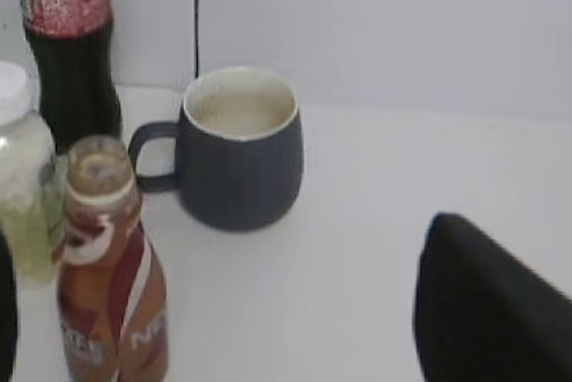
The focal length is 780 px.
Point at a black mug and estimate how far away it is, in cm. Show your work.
Location: (225, 183)
Endpoints: (209, 73), (223, 229)
Size in the image = sqrt((223 - 209)^2 + (229 - 73)^2) = 157 px
True size: about 10.5 cm
Distance from the camera = focal length * true size / size in the image = 780 * 10.5 / 157 = 52.2 cm
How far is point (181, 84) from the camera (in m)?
0.647
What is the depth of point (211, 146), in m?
0.479
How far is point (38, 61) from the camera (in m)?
0.536
